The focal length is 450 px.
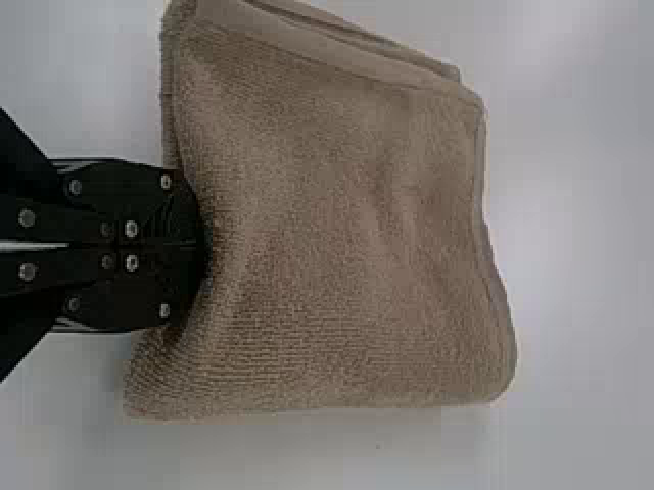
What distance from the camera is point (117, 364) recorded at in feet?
0.63

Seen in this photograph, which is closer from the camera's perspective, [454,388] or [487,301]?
[454,388]

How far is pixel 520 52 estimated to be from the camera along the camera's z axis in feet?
1.21

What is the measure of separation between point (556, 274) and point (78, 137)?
0.30 meters

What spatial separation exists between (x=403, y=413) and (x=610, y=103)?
0.36 m

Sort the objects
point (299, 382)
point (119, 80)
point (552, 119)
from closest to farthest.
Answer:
1. point (299, 382)
2. point (119, 80)
3. point (552, 119)

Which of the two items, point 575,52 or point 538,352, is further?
point 575,52

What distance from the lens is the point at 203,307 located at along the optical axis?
16.8cm

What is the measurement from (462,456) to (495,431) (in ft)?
0.09

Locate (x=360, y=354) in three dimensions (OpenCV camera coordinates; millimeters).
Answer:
(15, 47, 192)

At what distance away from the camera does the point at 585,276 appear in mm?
308

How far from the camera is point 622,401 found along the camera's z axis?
282 mm

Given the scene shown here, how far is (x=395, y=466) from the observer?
21.6 centimetres

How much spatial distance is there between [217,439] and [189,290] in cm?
7.1

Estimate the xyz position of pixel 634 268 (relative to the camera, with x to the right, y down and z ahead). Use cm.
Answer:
(24.2, 1.9, 33.0)

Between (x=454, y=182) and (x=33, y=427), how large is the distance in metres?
0.23

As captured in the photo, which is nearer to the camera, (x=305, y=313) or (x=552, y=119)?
(x=305, y=313)

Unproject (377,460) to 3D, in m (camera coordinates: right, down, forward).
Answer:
(0.025, 0.105, 0.214)

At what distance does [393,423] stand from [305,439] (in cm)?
4.7

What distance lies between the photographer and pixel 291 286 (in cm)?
18.7

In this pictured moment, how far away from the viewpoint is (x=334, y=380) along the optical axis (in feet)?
0.60

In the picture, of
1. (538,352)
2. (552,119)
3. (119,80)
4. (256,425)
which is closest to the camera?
(256,425)

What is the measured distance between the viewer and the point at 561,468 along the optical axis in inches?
9.79
